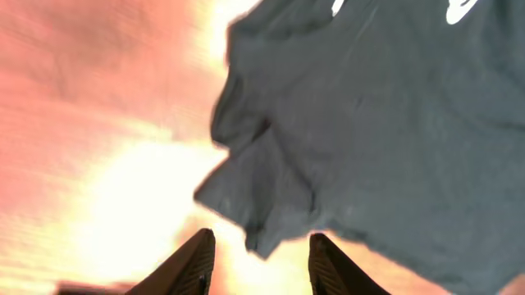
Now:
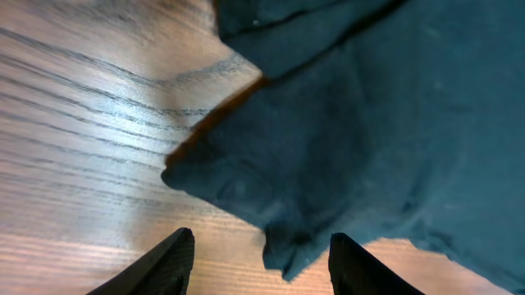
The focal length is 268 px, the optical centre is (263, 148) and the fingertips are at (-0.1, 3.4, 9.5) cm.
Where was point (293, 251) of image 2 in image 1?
[256, 237]
